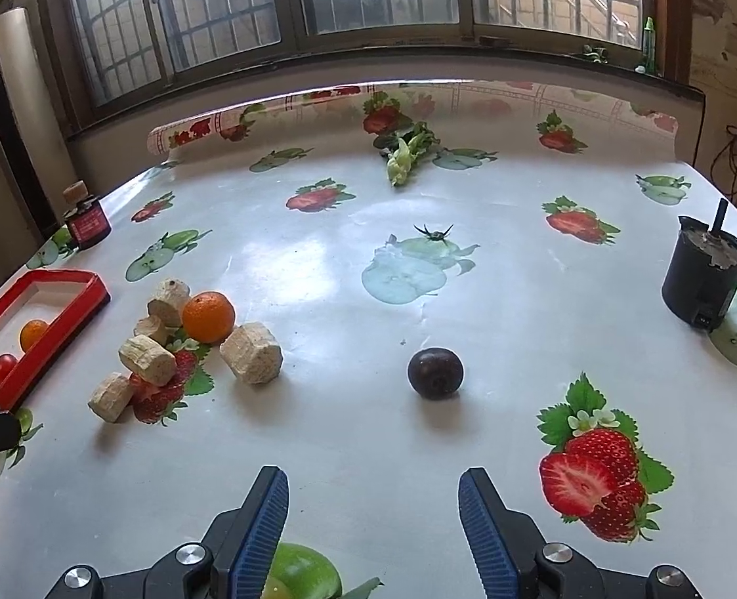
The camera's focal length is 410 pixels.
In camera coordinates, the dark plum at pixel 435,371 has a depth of 19.6 cm.
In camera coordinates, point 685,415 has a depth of 17.1 cm.
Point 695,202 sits 35.0 cm from the camera.
